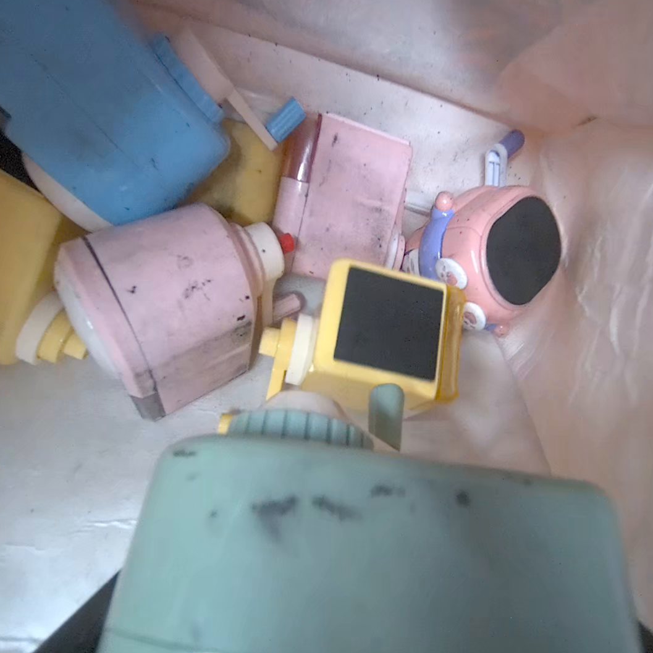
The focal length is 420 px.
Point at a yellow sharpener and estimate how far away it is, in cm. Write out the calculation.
Location: (385, 333)
Opposite edges: (281, 324), (459, 349)
Size in pixels = sqrt((459 - 281)**2 + (349 - 324)**2) = 180 px
Real size ~ 6.9 cm
Depth = focal length * real size / size in pixels = 420 * 6.9 / 180 = 16.1 cm
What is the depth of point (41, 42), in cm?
14.1
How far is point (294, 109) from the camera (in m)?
0.20
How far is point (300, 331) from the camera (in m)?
0.16
